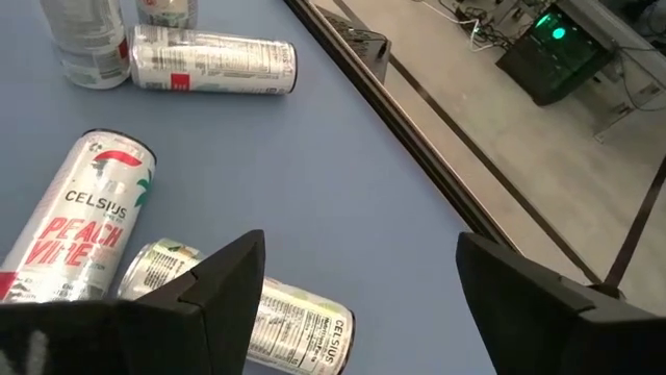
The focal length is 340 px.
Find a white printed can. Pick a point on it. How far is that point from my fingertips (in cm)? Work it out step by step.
Where the fingertips would meet: pixel (370, 245), depth ≈ 10.9 cm
White printed can: pixel (183, 60), depth ≈ 31.2 cm
Ahead = object depth - fingertip depth = 31.2 - 10.9 = 20.3 cm
Right of the fingertips ≈ -15.5 cm
Down from the fingertips ≈ -13.7 cm
Total distance = √(ahead² + right² + down²) = √(20.3² + (-15.5)² + (-13.7)²) = 29.0 cm
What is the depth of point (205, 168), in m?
0.318
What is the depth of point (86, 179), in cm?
22.2
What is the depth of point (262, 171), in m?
0.338
